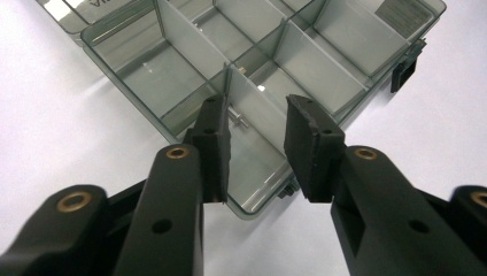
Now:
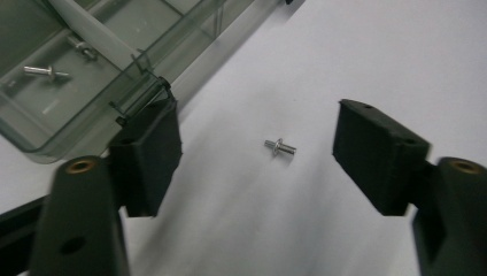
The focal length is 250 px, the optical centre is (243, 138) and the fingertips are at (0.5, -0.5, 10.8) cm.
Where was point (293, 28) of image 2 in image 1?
[392, 110]
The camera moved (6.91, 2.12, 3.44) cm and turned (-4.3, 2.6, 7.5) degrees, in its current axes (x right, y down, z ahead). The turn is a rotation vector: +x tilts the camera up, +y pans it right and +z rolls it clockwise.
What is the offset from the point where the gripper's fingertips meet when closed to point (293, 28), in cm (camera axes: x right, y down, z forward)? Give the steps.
Same point in image 1: (392, 110)
Lens distortion: small
Without the rotation = (392, 110) rotated by (4.3, -2.6, -7.5) degrees = (373, 73)
Shift in x = 373 − 293 = 80 px
Pixels from centre = 373 − 243 = 130 px
Depth = (focal length × move right − pixels from centre × move ahead) ÷ shift = (250 × 6.91 − 130 × 3.44) ÷ 80 = (1727.5 − 447.2) ÷ 80 = 1280.3 ÷ 80 = 16.0 cm
Right of the camera = (x − centre x) × depth ÷ focal length = (293 − 243) × 16.0 ÷ 250 = 3.2 cm
Down from the camera = (y − centre y) × depth ÷ focal length = (28 − 138) × 16.0 ÷ 250 = -7.0 cm
Offset = (right, down, depth) − fingertips = (3.2, -7.0, 16.0) − (0.5, -0.5, 10.8) = (2.7, -6.5, 5.2) cm
If I closed now, would that point be between the fingertips? no
